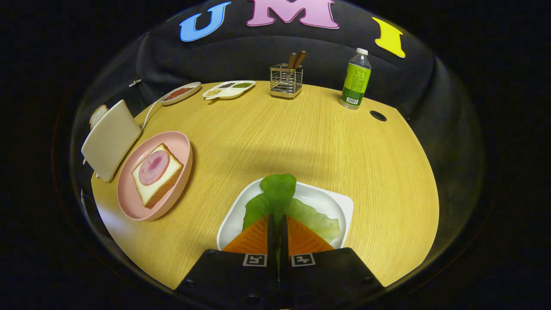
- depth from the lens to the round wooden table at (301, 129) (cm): 26.9
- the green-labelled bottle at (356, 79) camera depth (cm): 25.6
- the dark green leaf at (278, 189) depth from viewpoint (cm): 16.6
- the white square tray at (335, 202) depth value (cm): 15.6
